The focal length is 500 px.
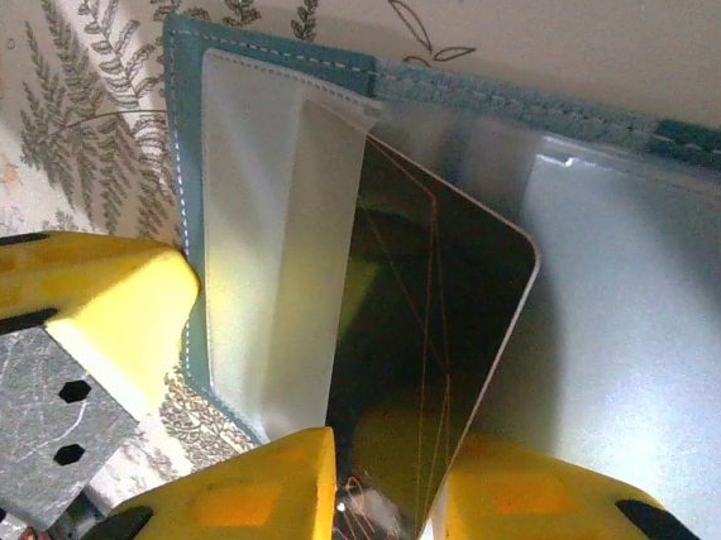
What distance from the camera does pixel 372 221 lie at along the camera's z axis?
0.258ft

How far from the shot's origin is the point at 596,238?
0.066m

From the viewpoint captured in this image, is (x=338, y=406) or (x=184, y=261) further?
(x=184, y=261)

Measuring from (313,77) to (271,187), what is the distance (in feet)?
0.081

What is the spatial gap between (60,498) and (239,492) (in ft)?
0.246

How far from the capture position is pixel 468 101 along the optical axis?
76mm

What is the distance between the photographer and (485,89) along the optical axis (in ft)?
0.246

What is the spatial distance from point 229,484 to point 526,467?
4.3 cm

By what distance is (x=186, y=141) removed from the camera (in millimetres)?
120

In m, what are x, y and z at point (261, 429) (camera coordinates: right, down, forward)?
(-0.028, 0.044, 0.139)

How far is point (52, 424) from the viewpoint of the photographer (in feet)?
0.361

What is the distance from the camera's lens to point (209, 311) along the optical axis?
0.139 meters

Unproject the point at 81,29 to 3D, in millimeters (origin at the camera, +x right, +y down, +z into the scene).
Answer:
(-80, -69, 142)

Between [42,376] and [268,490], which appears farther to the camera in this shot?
[42,376]

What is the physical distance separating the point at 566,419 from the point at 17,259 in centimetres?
13.1

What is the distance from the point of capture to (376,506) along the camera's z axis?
92mm

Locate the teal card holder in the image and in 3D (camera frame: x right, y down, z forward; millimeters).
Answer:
[185, 111], at (-42, -38, 118)

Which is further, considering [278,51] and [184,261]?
[184,261]
